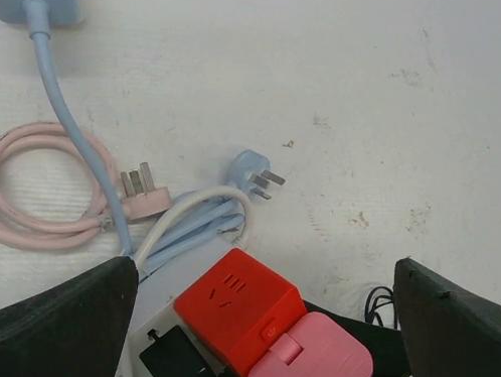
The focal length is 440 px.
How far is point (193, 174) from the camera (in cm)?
34.9
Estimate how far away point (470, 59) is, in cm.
47.6
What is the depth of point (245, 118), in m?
0.371
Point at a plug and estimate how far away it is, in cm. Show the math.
Pixel: (253, 177)
Endpoints: (246, 192), (267, 158)
Span in pixels = sqrt((267 - 246)**2 + (192 - 158)**2) = 40 px
Actual span ~ 3.3 cm
Distance = focal length * actual span / span in pixels = 440 * 3.3 / 40 = 36.3 cm
